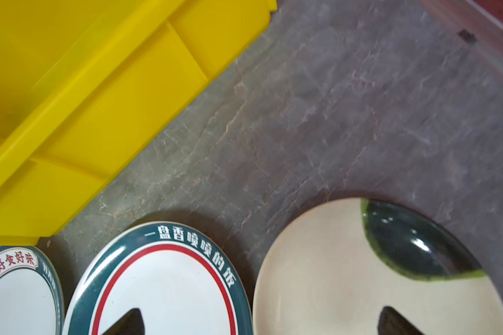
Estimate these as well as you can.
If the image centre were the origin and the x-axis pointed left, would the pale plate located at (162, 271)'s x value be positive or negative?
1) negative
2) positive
2
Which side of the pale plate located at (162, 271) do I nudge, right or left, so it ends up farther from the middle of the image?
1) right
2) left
1
